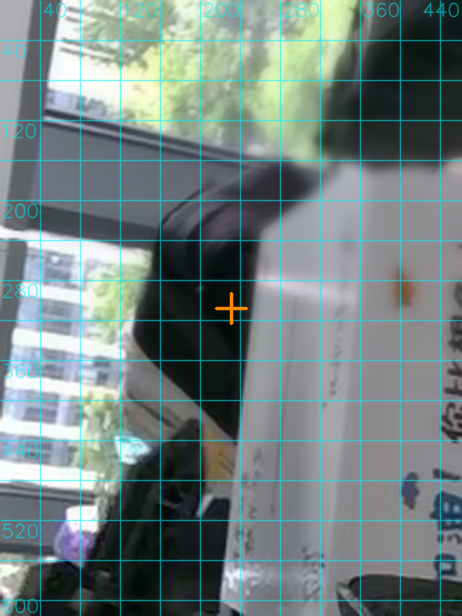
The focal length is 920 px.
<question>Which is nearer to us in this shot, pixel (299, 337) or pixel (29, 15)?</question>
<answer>pixel (299, 337)</answer>
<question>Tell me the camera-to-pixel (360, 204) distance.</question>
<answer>roughly 30.7 cm</answer>
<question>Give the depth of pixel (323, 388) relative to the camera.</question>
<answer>roughly 31.7 cm</answer>
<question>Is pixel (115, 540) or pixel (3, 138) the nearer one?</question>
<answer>pixel (115, 540)</answer>
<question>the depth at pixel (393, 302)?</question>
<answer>roughly 30.1 cm</answer>
